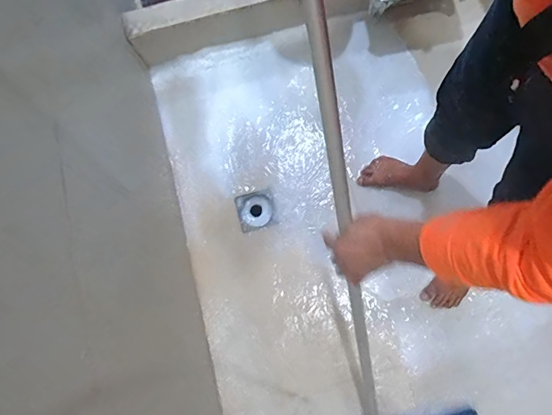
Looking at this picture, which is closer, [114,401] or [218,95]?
[114,401]

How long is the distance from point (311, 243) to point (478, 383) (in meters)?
0.615

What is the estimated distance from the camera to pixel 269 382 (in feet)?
3.750

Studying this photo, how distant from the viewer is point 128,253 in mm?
1244

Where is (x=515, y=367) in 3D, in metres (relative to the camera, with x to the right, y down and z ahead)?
(0.670, 0.446, 1.078)

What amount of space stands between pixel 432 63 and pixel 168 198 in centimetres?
99.0

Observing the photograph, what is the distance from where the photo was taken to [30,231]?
3.592 feet

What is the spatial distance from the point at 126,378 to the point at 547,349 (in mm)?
1168

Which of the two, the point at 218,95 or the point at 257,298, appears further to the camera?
the point at 218,95

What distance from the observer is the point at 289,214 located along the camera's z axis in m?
1.272

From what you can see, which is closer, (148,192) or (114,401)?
(114,401)

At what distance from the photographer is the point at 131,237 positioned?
126.3 cm

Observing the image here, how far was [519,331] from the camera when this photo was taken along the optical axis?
1.100 metres

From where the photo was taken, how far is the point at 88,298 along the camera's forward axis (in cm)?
116.7

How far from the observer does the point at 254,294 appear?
1.225m

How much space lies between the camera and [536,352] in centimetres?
107.2

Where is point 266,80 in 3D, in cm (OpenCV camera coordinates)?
(-2.9, -42.4, 135.9)

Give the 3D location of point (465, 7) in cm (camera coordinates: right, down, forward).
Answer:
(64.2, -67.7, 131.9)

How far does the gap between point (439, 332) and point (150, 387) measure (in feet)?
2.760

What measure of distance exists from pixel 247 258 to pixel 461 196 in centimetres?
65.6

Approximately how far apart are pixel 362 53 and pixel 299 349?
0.973 meters
